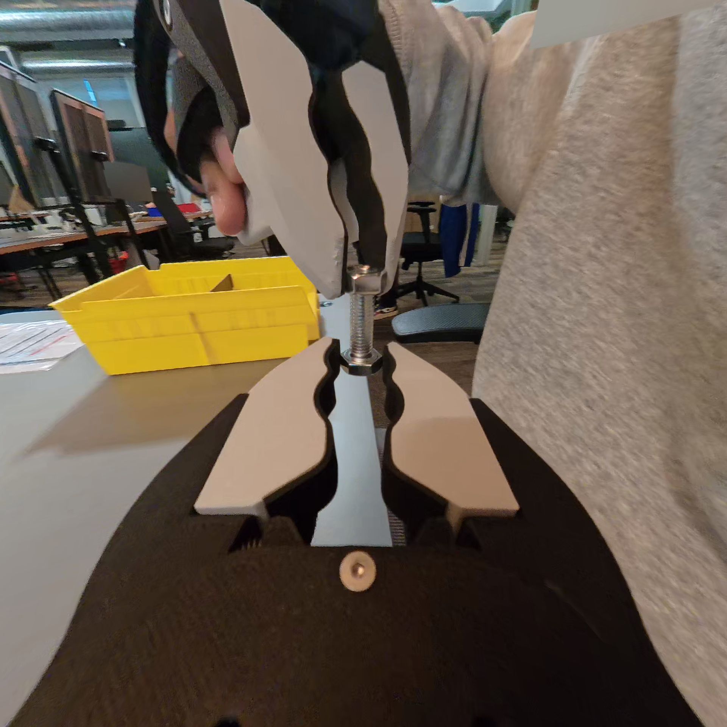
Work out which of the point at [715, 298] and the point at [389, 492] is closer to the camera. point at [389, 492]
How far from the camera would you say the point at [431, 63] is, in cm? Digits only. 21.3
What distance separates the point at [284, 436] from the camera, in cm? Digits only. 8.0
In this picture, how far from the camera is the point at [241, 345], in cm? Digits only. 40.4
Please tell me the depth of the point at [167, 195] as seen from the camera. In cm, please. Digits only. 319.7
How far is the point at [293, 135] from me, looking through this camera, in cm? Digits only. 9.6
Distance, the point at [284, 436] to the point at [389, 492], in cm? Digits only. 3.0
